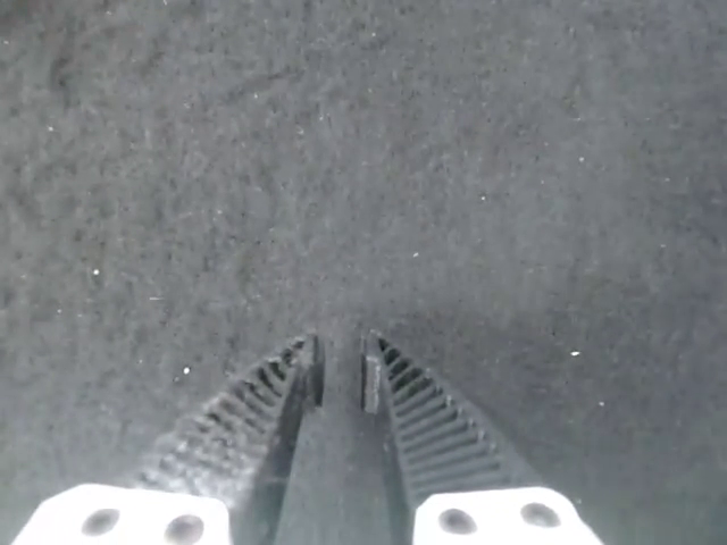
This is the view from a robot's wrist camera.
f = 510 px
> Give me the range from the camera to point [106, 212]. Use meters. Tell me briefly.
The camera depth at point [106, 212] is 0.145 m.
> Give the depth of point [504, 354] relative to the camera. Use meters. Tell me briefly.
Point [504, 354] sits 0.129 m from the camera.
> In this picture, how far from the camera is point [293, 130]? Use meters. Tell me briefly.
Point [293, 130] lies at roughly 0.143 m from the camera.
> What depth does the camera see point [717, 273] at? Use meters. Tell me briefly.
In camera coordinates, point [717, 273] has a depth of 0.128 m.
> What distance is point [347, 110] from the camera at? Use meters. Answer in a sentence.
The distance from the camera to point [347, 110] comes out to 0.142 m.
